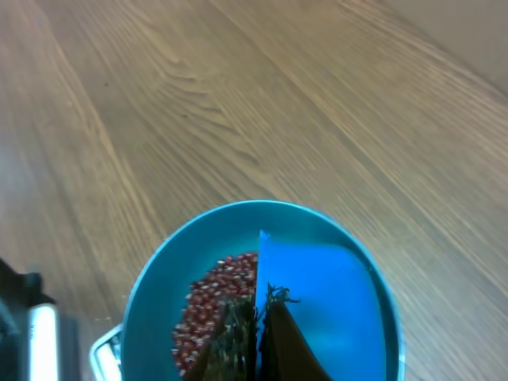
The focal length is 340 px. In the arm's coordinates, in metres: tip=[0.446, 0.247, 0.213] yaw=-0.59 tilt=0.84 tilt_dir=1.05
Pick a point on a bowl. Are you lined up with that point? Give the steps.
Bowl: pixel (219, 234)
Going straight down, the gripper lands at: (286, 331)
Gap right in the picture ≈ -0.046 m
Gap up in the picture ≈ 0.065 m
Picture right, in the arm's axes = (cos(yaw), sin(yaw)) = (cos(-0.59), sin(-0.59)) = (0.831, -0.556)
Picture up, in the arm's axes = (-sin(yaw), cos(yaw)) = (0.556, 0.831)
Move = gap right · picture right + gap up · picture up = -0.046 · (0.831, -0.556) + 0.065 · (0.556, 0.831) = (-0.002, 0.080) m
New position = tip + move = (0.446, 0.247) + (-0.002, 0.080) = (0.444, 0.327) m
Distance to move = √((-0.002)² + 0.080²) = 0.080 m
Lined up (within 0.02 m)? 0.080 ≥ 0.02, so no
